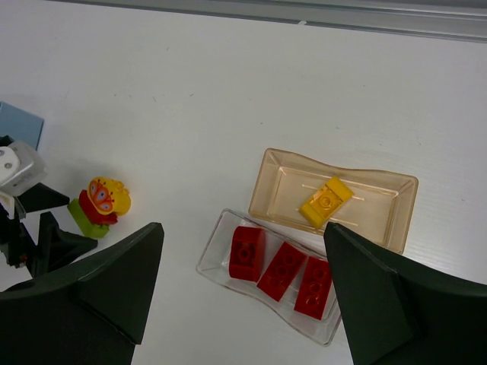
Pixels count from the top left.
(1) Sweeping your eyes left to right across the picture, which one do you see second, the lime green end block seen at [93, 231] or the red block seen at [284, 266]?
Solution: the red block
(2) Suppose the picture is reflected across a vertical line. Would the lime green end block seen at [93, 231] then sit to the right or left of the red block seen at [284, 266]?
Solution: right
